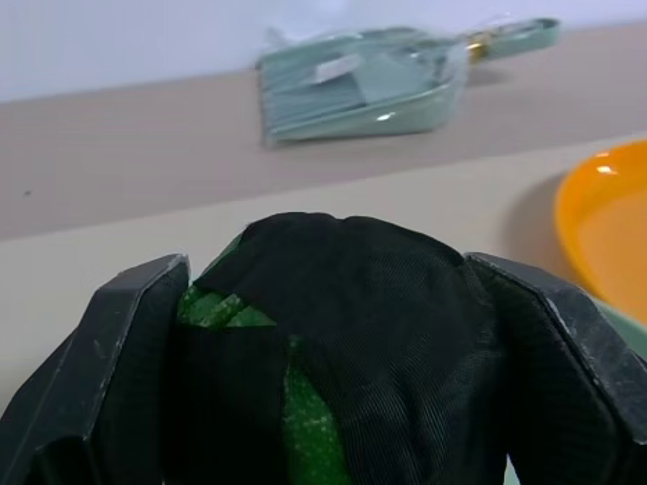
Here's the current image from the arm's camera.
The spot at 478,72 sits 42.0 cm from the camera.
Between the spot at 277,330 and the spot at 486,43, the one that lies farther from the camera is the spot at 486,43.
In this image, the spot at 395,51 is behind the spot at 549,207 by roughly 11.8 cm.
